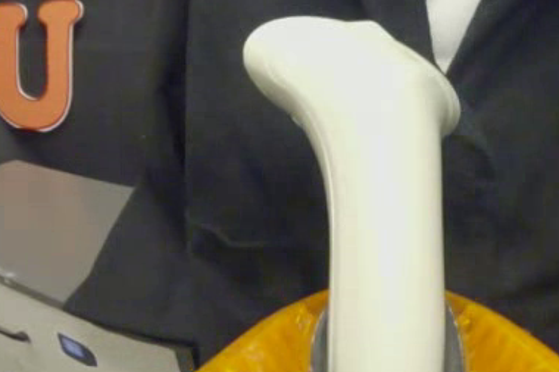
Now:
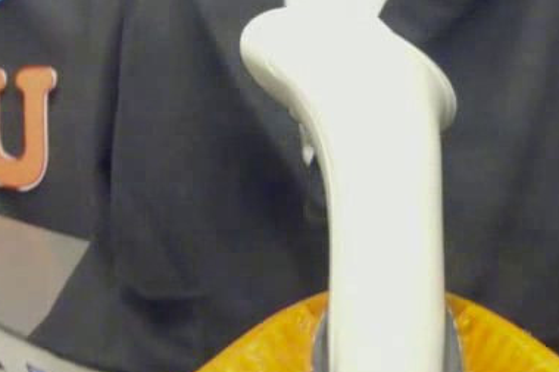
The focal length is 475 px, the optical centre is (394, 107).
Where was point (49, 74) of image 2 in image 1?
[75, 5]
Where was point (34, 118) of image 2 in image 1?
[58, 53]
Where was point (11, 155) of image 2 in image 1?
[31, 94]
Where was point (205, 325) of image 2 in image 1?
[302, 279]
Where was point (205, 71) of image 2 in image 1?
out of view
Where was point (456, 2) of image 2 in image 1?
out of view
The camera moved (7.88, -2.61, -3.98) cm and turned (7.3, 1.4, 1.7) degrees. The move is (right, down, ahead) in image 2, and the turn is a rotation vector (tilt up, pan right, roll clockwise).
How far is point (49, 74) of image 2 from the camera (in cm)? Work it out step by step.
In image 1: (75, 5)
Lens distortion: too large to triangulate
Depth ≈ 76.0 cm
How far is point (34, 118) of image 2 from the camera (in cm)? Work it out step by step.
In image 1: (58, 53)
Lens distortion: too large to triangulate
Depth ≈ 75.5 cm
